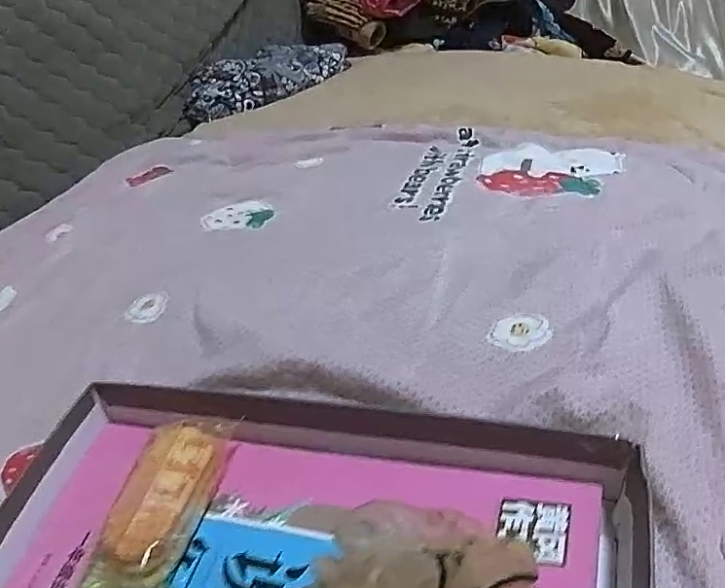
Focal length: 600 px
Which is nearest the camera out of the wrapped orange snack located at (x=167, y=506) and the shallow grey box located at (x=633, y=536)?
the shallow grey box
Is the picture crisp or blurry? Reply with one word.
Blurry
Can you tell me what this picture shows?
An open, shallow box holding a wrapped orange item and pink and blue printed items sits on a patterned pink cloth, with bunched-up fabrics in the background.
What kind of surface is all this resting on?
It is resting on a soft, pale pink fabric printed with little pictures and some lettering.
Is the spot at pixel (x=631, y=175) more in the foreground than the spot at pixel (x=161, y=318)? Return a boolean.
false
